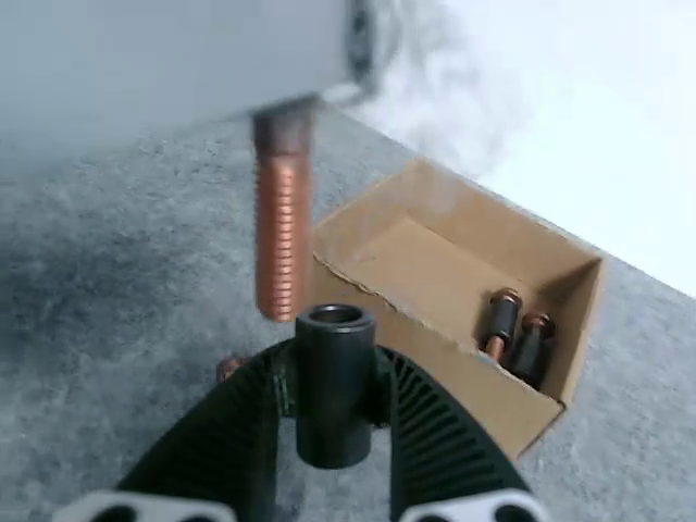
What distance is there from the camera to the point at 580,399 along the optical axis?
292 millimetres

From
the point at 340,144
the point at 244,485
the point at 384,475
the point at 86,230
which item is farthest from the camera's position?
the point at 340,144

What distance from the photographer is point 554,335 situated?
1.024 ft

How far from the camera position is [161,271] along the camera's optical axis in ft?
0.920

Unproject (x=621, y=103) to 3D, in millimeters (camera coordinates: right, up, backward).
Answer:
(205, 124, -388)

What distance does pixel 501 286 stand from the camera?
0.355m

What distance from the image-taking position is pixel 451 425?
95mm

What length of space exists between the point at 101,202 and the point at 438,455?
29.5 cm

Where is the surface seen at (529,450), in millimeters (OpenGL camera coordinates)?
(86, -98, -254)

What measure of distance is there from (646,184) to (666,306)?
10.1 centimetres

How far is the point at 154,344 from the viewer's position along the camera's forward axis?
242mm

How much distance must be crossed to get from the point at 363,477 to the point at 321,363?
131mm

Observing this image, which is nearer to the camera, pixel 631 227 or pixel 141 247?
pixel 141 247

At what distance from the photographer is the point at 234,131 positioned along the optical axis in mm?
429

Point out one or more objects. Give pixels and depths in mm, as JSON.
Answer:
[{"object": "black sleeve", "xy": [332, 393], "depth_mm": 110}]

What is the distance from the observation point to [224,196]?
35.1cm

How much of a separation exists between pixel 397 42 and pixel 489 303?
0.897 feet

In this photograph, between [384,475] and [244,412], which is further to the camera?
[384,475]
